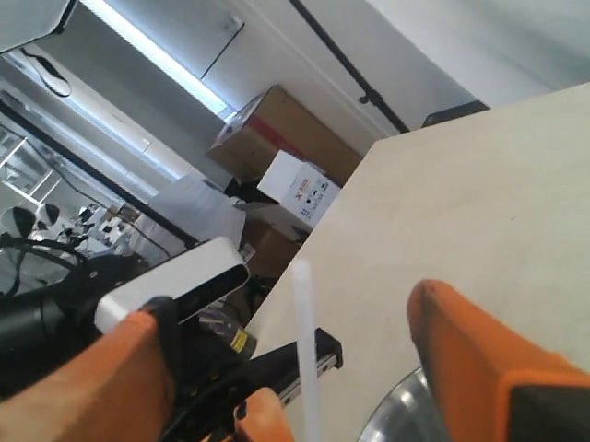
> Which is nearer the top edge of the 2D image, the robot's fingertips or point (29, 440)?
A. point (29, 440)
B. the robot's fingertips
B
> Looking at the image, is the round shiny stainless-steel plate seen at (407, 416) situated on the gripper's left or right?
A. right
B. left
A
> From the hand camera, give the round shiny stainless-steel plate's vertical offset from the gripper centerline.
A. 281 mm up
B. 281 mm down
B
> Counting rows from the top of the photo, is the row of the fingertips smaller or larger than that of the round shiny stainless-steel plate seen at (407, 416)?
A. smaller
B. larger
A
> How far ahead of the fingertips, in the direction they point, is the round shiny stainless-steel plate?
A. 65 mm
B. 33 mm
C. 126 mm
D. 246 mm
D
